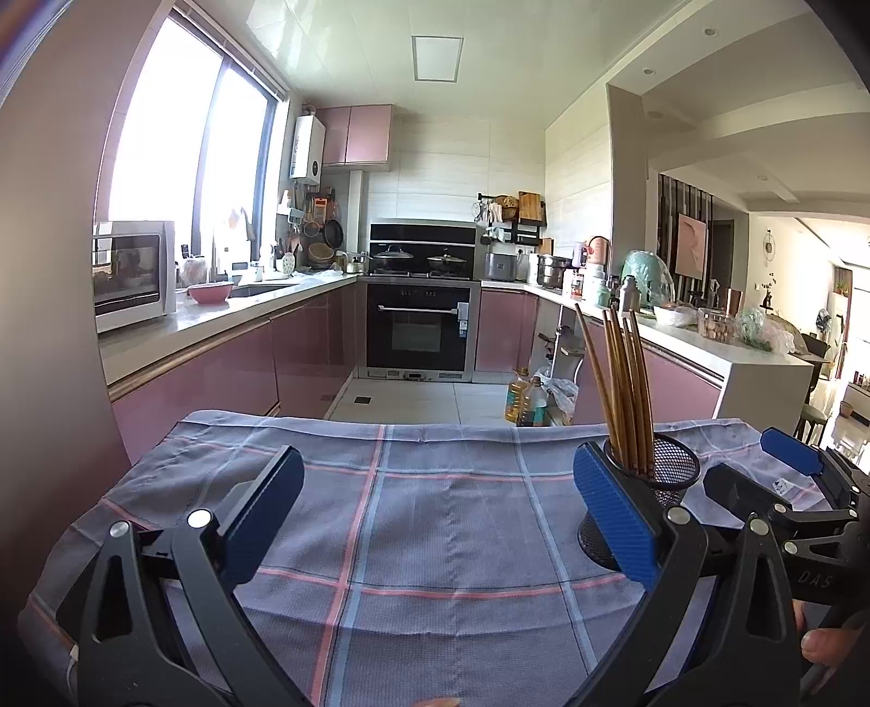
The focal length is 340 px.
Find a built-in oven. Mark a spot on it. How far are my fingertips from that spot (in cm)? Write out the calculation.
Where the fingertips would meet: pixel (437, 439), depth ≈ 13.1 cm
Built-in oven: pixel (421, 325), depth ≈ 240.7 cm
Ahead = object depth - fingertip depth = 240.7 - 13.1 = 227.6 cm
Right of the fingertips ≈ -11.9 cm
Down from the fingertips ≈ -22.8 cm
Straight-line distance = sqrt(ahead^2 + right^2 + down^2) = sqrt(227.6^2 + (-11.9)^2 + (-22.8)^2) = 229.0 cm
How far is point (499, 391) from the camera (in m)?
2.390
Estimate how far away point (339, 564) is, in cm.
21.1
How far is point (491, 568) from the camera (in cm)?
22.0
